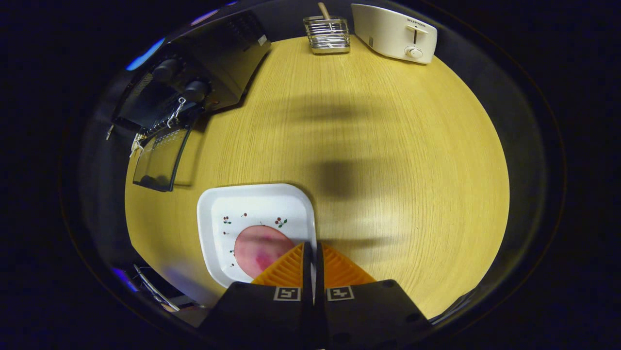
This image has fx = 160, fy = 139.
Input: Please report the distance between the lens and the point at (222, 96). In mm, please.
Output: ~164 mm
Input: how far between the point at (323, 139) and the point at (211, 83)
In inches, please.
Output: ~6.8 in
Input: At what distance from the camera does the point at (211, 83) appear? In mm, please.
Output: ~131 mm
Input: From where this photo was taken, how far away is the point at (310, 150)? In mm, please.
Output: ~176 mm
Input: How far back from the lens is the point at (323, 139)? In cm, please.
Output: ~17.5 cm
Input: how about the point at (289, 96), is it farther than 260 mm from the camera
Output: no
